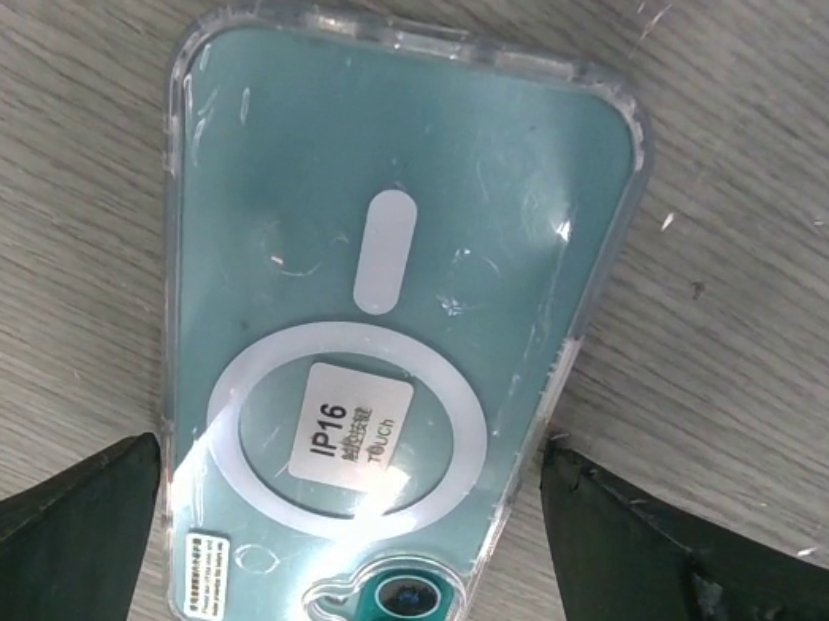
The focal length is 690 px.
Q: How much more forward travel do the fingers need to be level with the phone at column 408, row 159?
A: 1.3 centimeters
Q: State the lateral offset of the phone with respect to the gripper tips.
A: 1.1 centimeters right
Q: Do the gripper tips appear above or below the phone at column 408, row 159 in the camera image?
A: below
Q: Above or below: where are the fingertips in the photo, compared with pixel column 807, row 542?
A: above
